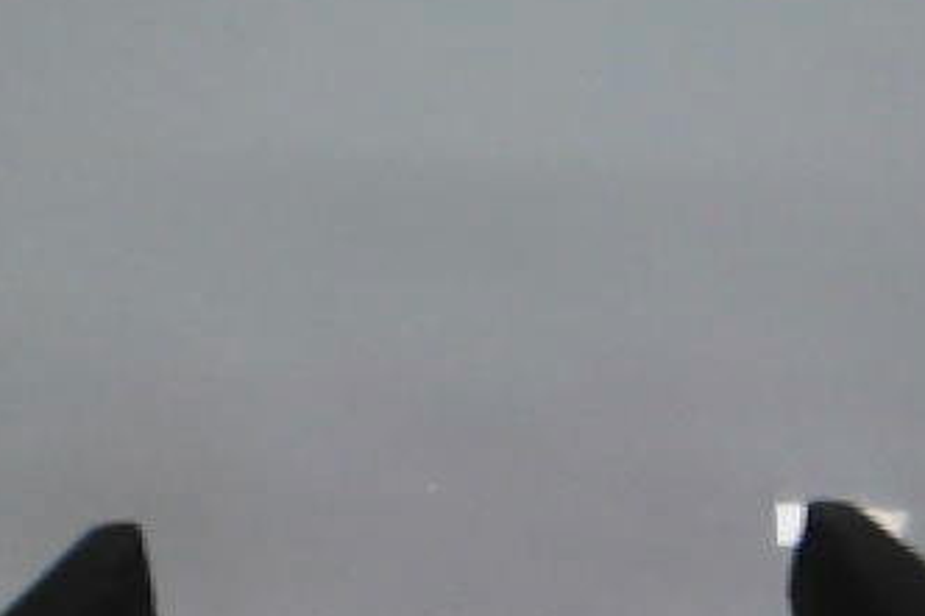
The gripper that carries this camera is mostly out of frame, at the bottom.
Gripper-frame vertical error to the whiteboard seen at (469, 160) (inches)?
down by 0.8
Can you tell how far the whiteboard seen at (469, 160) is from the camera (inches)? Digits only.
12.2
